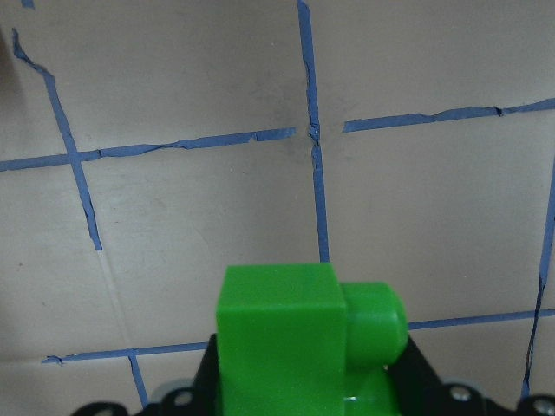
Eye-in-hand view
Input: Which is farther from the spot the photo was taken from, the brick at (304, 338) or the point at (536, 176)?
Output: point at (536, 176)
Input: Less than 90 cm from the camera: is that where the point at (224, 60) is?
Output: Yes.
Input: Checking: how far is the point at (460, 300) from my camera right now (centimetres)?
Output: 45.6
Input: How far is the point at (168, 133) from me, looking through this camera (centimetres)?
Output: 38.9
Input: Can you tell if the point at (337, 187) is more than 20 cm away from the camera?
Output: Yes.
